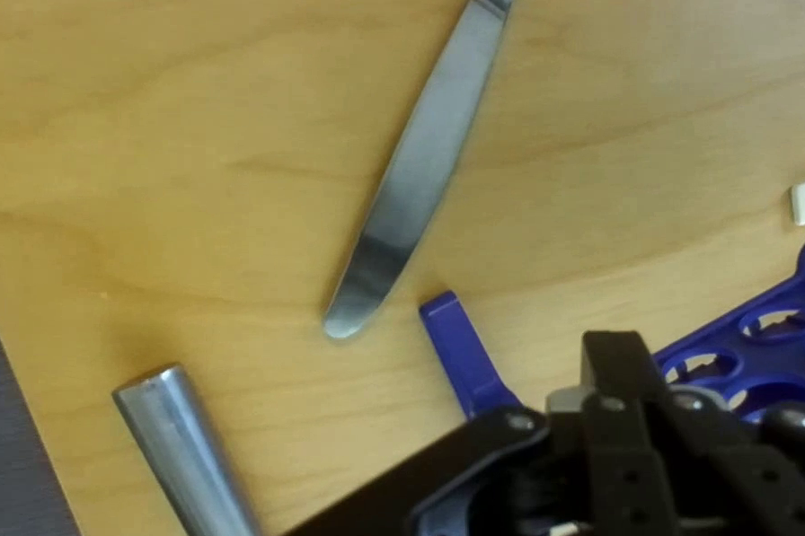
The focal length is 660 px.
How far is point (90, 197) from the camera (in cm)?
21.1
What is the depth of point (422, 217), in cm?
24.1
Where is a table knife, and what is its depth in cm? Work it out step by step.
Pixel: (430, 146)
Edges: (399, 140), (455, 165)
Span in pixels = sqrt((455 - 399)^2 + (165 - 140)^2) = 61 px
True span ≈ 2.2 cm
Depth = focal length * true span / span in pixels = 660 * 2.2 / 61 = 23.8 cm
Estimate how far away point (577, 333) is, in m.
0.283
